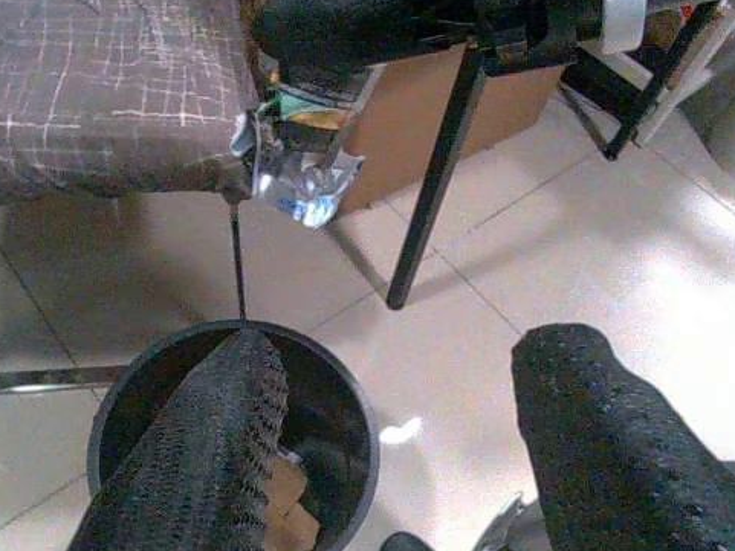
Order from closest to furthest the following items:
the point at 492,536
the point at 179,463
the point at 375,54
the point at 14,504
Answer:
the point at 179,463, the point at 375,54, the point at 492,536, the point at 14,504

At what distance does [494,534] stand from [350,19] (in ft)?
1.260

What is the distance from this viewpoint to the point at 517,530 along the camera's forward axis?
0.426 metres

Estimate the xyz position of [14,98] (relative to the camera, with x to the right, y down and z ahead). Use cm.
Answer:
(-26.1, -13.1, 45.5)

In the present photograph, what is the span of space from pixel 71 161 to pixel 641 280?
0.850 meters

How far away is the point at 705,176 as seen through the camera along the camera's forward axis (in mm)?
1153

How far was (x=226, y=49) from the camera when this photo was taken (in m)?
0.527

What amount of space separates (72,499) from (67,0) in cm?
52.1

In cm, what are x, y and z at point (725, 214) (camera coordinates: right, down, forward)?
(61.9, -10.5, 110.6)

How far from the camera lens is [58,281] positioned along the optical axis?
83.3 centimetres

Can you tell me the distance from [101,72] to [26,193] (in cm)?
11.1

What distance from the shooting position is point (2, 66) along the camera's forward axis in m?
0.472

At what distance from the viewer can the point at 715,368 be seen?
928 mm

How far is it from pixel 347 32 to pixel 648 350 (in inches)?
33.53

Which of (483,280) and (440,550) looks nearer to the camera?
(440,550)

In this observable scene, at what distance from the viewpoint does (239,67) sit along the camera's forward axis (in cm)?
52.2

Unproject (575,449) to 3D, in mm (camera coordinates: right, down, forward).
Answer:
(26, 22, 79)

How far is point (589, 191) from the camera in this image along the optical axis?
1086mm

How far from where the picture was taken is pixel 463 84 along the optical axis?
0.624 m

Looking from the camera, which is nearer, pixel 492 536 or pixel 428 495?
pixel 492 536

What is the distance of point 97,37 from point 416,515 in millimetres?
607

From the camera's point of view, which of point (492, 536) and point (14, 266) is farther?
point (14, 266)

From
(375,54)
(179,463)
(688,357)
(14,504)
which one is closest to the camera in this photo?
(179,463)
